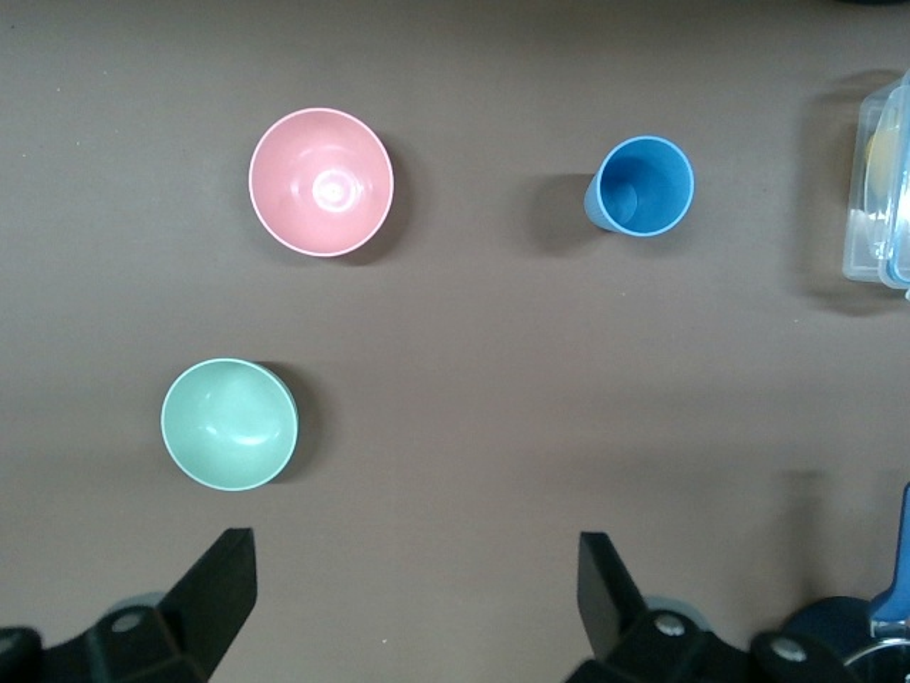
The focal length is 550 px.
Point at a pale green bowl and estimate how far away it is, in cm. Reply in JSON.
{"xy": [229, 413], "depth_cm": 58.9}
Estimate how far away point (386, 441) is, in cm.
60.3
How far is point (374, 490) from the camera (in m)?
0.609
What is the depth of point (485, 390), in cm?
59.5
